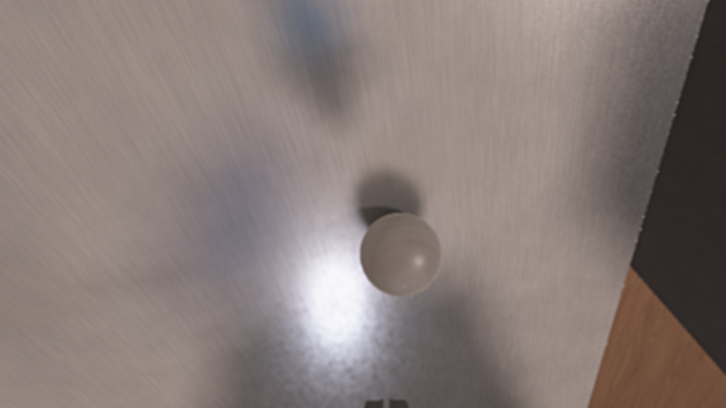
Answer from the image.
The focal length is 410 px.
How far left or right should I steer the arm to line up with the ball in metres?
0.007 metres to the right to line up with the ball.

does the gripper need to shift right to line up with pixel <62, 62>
no

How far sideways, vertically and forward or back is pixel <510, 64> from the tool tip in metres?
Should be 0.057 metres to the right, 0.103 metres up and 0.090 metres forward.

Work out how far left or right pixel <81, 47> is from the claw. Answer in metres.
Approximately 0.112 metres to the left.

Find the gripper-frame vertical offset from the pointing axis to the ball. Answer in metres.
About 0.019 metres up.

